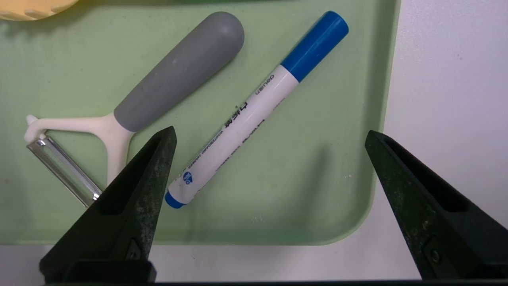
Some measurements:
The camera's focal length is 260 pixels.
1. Looking at this photo, what's the depth of the whiteboard marker? In metres, please.
The image puts the whiteboard marker at a depth of 0.145 meters.
2. I'm about to grab the whiteboard marker. How wide is it? In metres, please.
The whiteboard marker is approximately 0.015 meters in width.
3. How long does the whiteboard marker measure from end to end? In metres, please.
The maximum extent of the whiteboard marker is roughly 0.146 meters.
4. Say the depth of the peeler. In metres, please.
The peeler sits 0.138 meters from the camera.
